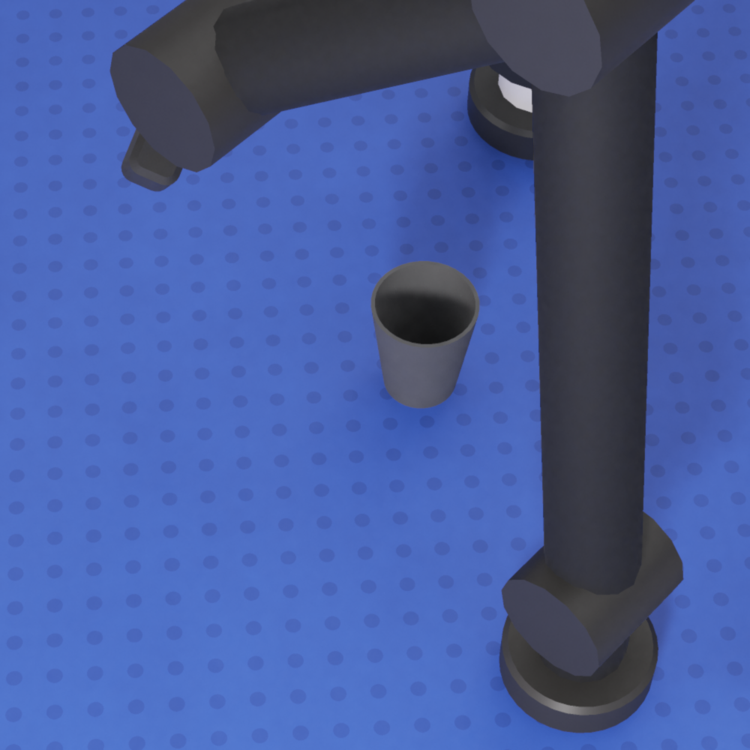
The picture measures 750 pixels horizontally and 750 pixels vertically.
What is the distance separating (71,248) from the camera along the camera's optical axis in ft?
5.665

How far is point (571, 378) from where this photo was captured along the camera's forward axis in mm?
1229

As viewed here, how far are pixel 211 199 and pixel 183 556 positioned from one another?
1.098ft

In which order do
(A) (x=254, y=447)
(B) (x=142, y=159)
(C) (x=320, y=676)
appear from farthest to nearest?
(A) (x=254, y=447)
(C) (x=320, y=676)
(B) (x=142, y=159)

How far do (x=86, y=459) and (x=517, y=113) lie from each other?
46.0 cm

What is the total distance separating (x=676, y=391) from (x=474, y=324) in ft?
0.611

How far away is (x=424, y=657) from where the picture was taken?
1.522m

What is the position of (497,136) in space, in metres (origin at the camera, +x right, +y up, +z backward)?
(0.100, 0.195, -1.781)

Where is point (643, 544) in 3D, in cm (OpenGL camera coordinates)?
(17.3, -11.0, -140.6)

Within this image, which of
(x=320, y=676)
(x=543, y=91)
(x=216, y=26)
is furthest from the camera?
(x=320, y=676)

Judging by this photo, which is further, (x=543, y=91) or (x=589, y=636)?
(x=589, y=636)

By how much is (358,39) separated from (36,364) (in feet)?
2.055

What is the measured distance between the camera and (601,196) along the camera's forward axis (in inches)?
43.98

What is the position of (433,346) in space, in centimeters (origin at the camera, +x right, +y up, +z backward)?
(4.2, 2.0, -156.3)

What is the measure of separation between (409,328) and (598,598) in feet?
1.125

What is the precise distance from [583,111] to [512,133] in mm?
697

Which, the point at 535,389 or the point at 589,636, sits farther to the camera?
the point at 535,389

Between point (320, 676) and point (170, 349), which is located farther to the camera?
point (170, 349)

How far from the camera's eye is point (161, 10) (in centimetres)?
188.2

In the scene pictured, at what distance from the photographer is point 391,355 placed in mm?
1591

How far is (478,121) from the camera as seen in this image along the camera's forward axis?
179.2 centimetres

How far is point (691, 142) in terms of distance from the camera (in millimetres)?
1808

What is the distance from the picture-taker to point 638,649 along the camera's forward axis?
1491 mm
